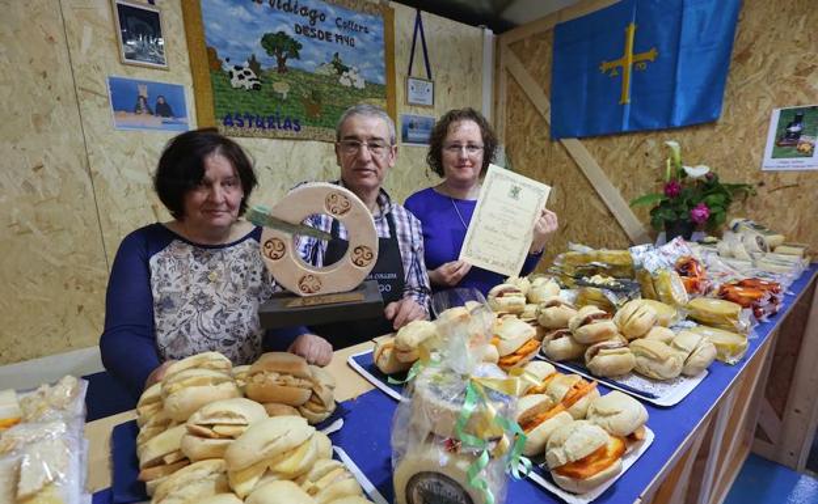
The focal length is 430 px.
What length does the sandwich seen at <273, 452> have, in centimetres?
11.8 centimetres

